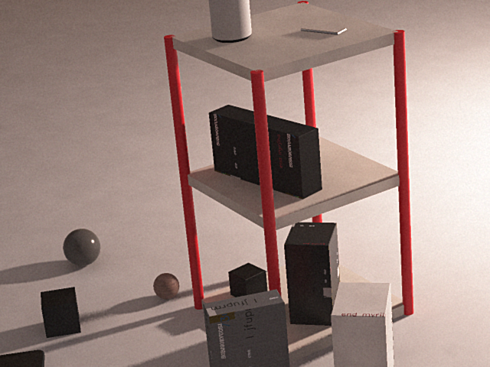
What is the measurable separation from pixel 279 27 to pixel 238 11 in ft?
0.28

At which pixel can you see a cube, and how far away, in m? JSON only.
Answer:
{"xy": [247, 280], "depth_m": 1.783}

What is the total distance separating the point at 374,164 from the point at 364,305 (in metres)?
0.30

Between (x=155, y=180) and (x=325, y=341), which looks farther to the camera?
(x=155, y=180)

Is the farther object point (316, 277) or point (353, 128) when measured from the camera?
point (353, 128)

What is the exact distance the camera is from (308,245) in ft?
5.49

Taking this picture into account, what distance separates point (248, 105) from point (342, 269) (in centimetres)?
83.2

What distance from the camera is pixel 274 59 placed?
1.53 m

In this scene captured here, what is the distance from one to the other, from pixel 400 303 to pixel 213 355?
37.2 cm

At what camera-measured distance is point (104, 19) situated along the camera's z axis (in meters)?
3.37

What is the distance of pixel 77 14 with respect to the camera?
11.275 ft

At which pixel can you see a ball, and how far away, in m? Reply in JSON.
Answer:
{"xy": [166, 286], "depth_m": 1.838}

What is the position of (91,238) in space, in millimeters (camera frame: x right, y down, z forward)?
(-247, 89, 1963)

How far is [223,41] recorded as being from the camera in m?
1.61

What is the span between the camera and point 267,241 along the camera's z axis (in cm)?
157.7

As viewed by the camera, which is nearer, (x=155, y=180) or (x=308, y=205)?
(x=308, y=205)

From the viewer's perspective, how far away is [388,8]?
3230 millimetres

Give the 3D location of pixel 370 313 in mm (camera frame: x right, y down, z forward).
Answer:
(149, 155, 1454)

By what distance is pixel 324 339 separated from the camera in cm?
168.8
